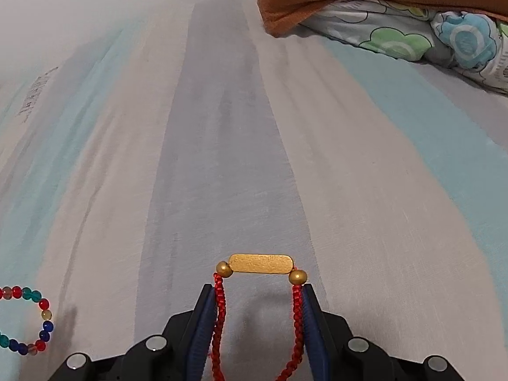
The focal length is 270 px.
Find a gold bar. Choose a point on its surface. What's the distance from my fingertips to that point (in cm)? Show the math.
Where the fingertips would meet: at (262, 301), depth ≈ 12.9 cm
Gold bar: at (261, 264), depth ≈ 12.4 cm
Ahead = object depth − fingertip depth = 12.4 − 12.9 = -0.5 cm
Right of the fingertips ≈ -0.1 cm
Down from the fingertips ≈ -1.9 cm
Distance = √(ahead² + right² + down²) = √((-0.5)² + (-0.1)² + (-1.9)²) = 2.0 cm
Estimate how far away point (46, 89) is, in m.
0.53
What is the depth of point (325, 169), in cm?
25.5
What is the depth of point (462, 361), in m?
0.14
